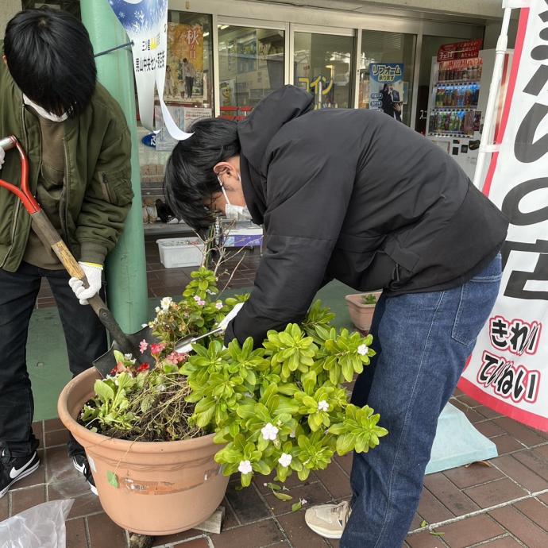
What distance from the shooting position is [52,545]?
77.2 inches

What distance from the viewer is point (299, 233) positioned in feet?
4.49

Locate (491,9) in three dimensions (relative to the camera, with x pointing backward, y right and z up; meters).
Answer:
(-6.75, 2.80, 3.42)

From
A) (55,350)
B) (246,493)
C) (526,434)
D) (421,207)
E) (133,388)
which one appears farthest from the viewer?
(55,350)

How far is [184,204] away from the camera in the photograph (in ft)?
5.40

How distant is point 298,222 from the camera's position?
1365mm

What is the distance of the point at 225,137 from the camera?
156cm

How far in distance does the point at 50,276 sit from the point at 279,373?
1.19 metres

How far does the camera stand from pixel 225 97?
7074 mm

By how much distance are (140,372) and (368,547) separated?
40.4 inches

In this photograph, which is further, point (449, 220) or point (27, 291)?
point (27, 291)

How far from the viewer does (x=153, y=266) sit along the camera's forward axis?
5754mm

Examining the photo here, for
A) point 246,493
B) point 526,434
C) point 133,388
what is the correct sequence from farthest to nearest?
point 526,434 > point 246,493 > point 133,388

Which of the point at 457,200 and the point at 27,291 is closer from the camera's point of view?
the point at 457,200

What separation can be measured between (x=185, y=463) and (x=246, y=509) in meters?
0.62

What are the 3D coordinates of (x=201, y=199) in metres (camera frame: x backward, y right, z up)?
(-1.62, -0.23, 0.23)

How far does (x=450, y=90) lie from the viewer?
7.70 metres

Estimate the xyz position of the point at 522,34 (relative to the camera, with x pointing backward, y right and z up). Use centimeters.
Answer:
(-242, 115, 111)

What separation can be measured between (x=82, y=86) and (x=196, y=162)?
499mm

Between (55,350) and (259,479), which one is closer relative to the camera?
(259,479)

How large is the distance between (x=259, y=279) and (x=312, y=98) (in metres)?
0.58

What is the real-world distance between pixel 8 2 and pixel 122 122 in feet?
11.9

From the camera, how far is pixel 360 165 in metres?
1.45
